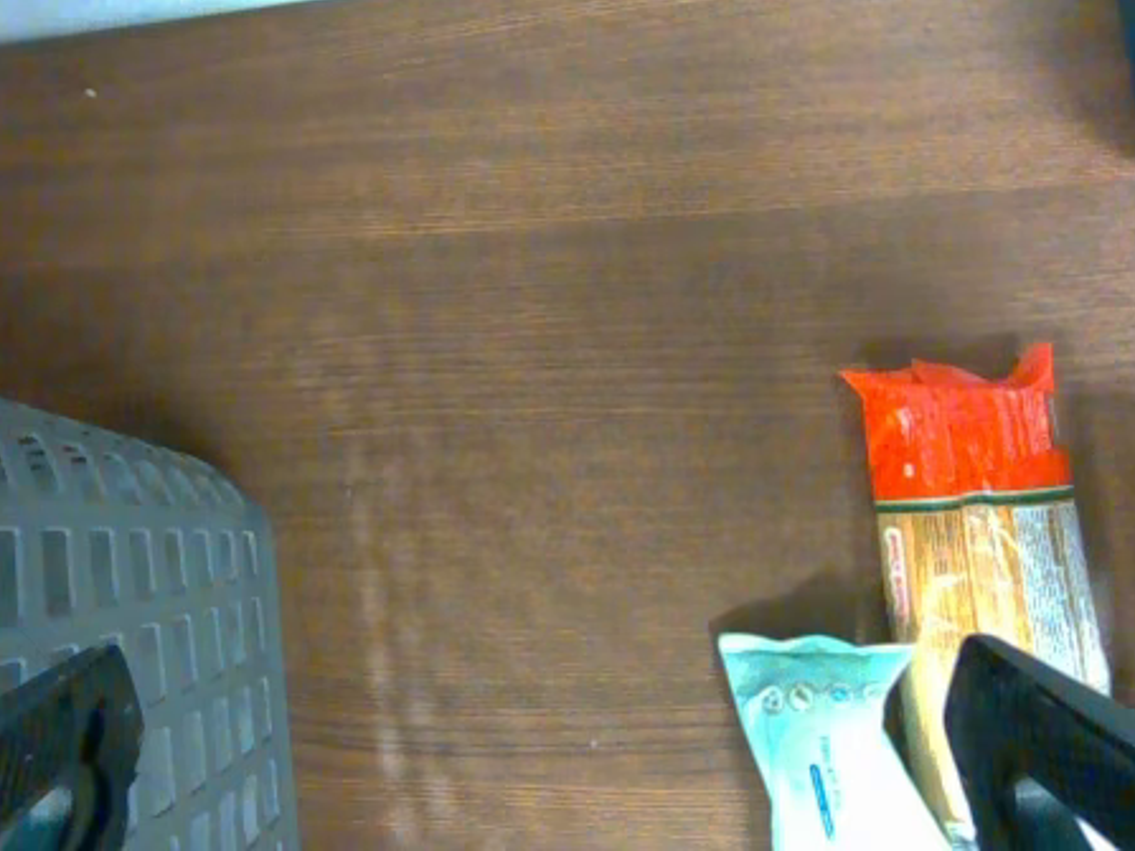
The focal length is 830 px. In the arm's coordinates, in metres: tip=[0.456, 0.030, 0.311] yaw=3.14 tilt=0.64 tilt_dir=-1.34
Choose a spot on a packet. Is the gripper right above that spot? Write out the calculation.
Packet: pixel (966, 461)
Where the gripper would land: (655, 567)
Offset right in the picture ≈ 0.135 m
Offset up in the picture ≈ 0.048 m
Picture right, in the arm's axes = (cos(yaw), sin(yaw)) = (cos(3.14), sin(3.14)) = (-1.000, 0.002)
Picture up, in the arm's axes = (-sin(yaw), cos(yaw)) = (-0.002, -1.000)
Move = offset right × picture right + offset up × picture up = 0.135 × (-1.000, 0.002) + 0.048 × (-0.002, -1.000) = (-0.135, -0.048) m
New position = tip + move = (0.456, 0.030) + (-0.135, -0.048) = (0.321, -0.018) m
Length of the move = √((-0.135)² + (-0.048)²) = 0.143 m
Lined up (within 0.02 m)? 0.143 ≥ 0.02, so no
